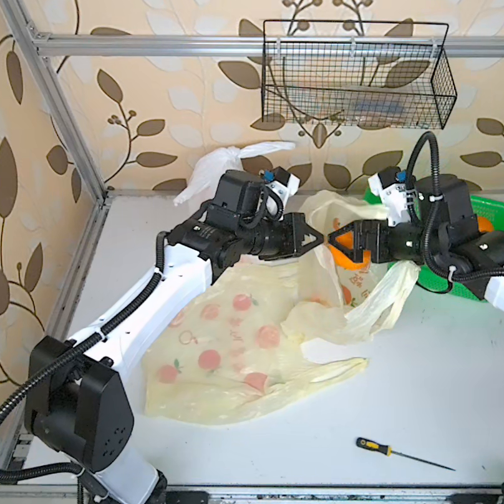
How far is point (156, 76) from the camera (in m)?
1.006
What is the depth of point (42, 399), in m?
0.453
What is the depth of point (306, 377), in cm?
89.6
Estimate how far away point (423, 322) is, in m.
0.986
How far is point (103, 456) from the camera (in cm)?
46.4
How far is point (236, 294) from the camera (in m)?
1.023
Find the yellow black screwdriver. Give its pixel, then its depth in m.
(362, 442), 0.820 m
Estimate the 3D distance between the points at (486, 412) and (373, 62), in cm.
72.8
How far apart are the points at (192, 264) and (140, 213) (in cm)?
72.2
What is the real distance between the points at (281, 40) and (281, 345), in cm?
62.1
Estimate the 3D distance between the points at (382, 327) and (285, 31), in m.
0.612
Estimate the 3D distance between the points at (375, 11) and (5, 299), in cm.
91.2
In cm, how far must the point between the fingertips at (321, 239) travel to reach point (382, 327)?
18.0
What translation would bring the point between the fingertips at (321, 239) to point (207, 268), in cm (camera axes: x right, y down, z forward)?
-15.8, 3.7, -21.7
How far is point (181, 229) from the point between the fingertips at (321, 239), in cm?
27.4
